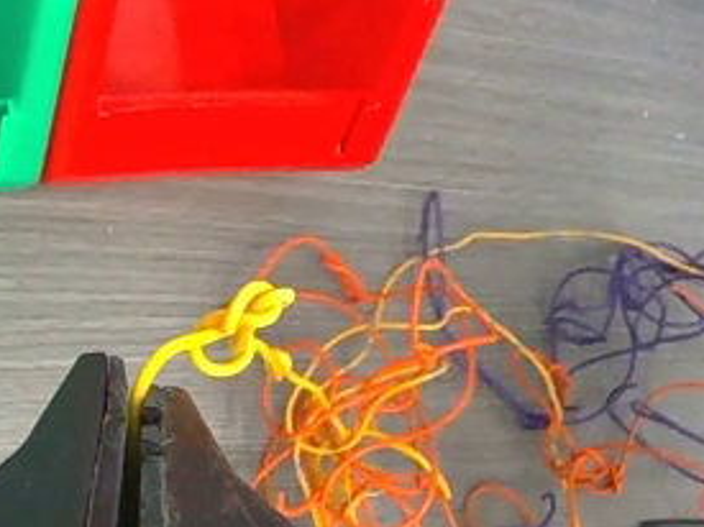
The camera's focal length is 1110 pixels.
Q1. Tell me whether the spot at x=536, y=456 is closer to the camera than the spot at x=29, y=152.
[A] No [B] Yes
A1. [A]

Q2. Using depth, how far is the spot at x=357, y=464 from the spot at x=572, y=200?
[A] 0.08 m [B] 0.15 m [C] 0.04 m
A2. [B]

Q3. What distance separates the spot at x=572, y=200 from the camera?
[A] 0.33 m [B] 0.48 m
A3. [B]

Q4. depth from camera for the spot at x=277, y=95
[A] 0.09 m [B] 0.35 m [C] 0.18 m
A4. [B]

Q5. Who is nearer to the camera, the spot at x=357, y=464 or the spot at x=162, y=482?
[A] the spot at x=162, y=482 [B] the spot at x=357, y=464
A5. [A]

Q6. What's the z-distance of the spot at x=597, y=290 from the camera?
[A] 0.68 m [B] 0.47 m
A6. [B]

